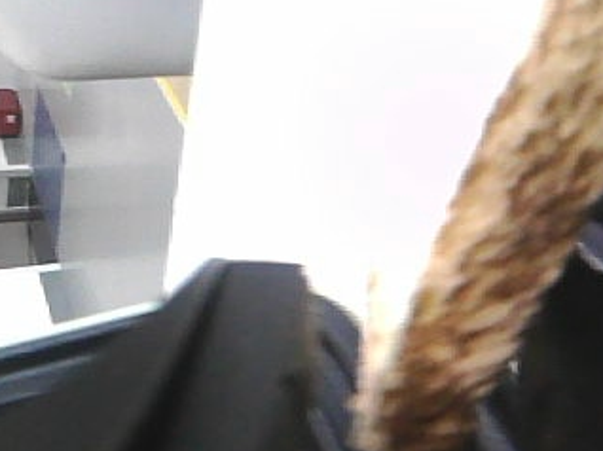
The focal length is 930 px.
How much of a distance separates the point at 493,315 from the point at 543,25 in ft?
0.107

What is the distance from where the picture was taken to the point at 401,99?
15.0cm

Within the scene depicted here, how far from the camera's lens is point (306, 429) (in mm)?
101

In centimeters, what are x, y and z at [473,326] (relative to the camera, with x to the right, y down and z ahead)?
(1.9, 1.1, 10.2)

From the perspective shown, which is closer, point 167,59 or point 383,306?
point 383,306

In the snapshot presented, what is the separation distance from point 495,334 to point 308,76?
0.327 metres

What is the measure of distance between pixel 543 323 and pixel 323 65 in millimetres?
314

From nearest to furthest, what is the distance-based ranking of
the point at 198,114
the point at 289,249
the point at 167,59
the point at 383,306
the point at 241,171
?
the point at 383,306
the point at 289,249
the point at 241,171
the point at 198,114
the point at 167,59

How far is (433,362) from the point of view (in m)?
0.106

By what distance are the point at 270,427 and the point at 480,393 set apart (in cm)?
3.1

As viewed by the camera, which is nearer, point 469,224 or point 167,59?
point 469,224

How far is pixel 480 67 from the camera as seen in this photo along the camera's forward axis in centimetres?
11.3

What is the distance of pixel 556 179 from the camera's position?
0.094 meters

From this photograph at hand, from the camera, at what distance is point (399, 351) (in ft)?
0.345

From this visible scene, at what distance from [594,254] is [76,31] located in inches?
37.02

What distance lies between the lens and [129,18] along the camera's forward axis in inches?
41.79

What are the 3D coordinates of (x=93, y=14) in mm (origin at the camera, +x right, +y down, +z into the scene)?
(-229, -235, 1050)

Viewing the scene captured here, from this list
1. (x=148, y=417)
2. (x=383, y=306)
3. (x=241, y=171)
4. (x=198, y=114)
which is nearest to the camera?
(x=148, y=417)

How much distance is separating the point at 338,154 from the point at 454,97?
27.5 cm

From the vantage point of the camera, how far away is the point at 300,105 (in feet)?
1.414

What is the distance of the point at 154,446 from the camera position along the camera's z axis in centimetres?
8.7

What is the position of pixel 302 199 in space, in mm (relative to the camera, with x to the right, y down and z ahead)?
(0, -12, 435)

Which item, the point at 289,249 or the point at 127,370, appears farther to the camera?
the point at 289,249
